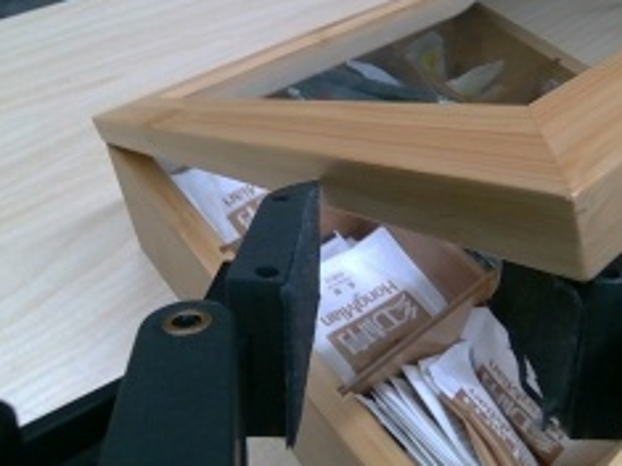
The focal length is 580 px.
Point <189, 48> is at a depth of 0.42 metres.
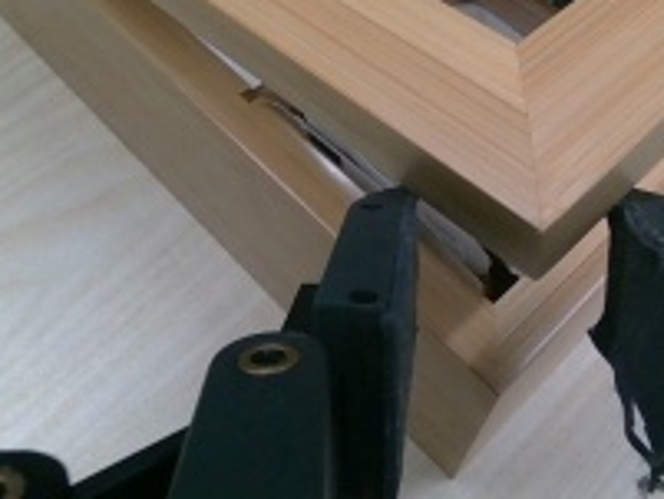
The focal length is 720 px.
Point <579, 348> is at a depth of 0.20 metres.
